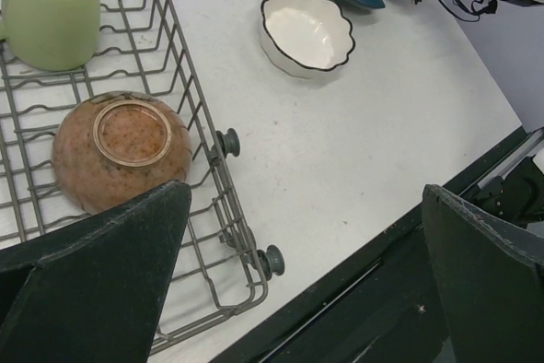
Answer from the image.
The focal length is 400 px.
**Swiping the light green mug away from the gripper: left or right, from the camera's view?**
left

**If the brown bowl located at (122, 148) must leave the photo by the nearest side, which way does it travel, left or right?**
left

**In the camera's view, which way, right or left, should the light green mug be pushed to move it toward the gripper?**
right

